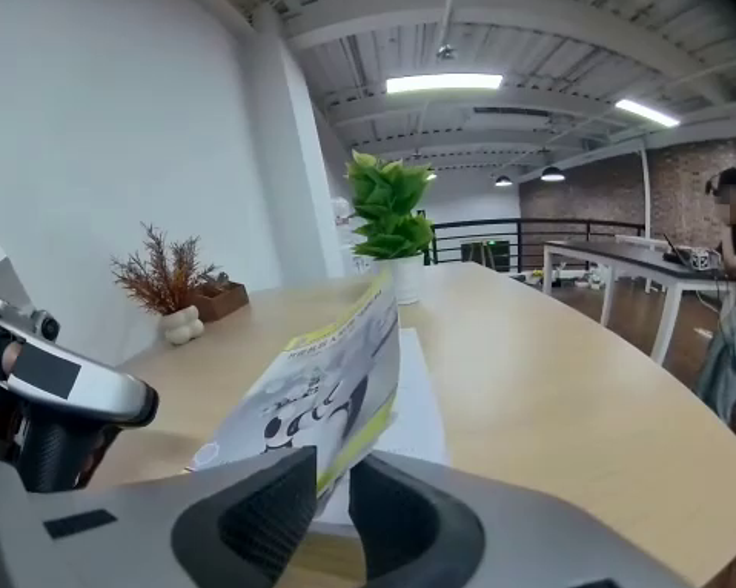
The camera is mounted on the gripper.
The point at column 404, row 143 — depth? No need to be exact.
~4562 millimeters
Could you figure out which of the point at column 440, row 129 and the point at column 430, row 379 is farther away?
the point at column 440, row 129
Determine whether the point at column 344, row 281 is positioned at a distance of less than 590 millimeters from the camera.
no
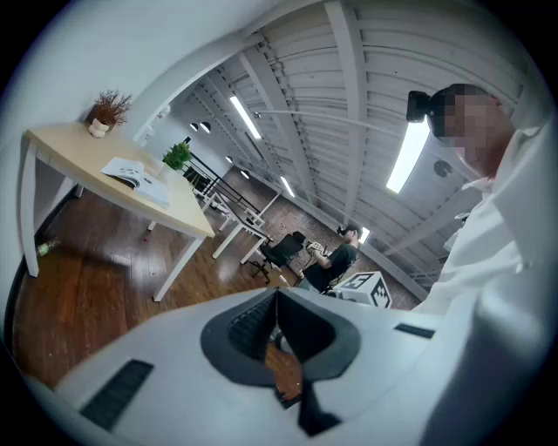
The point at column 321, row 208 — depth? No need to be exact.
~4702 millimeters
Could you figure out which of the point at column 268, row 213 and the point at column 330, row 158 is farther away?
the point at column 268, row 213
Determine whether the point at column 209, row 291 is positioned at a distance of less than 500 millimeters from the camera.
no
